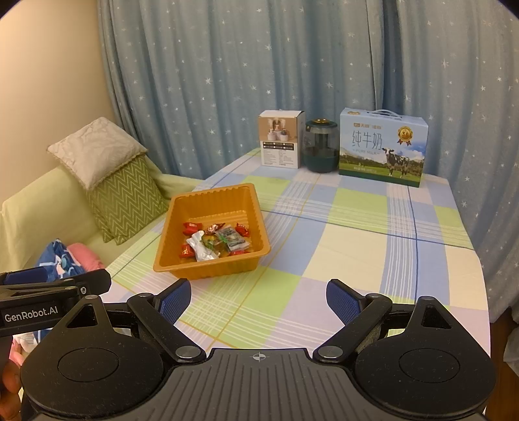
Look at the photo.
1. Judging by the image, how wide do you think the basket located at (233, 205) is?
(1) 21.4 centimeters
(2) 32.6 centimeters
1
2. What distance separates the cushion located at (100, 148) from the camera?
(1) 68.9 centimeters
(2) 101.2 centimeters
2
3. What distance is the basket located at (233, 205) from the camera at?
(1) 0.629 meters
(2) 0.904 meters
1
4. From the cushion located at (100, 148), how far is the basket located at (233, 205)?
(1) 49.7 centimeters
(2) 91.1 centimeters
2
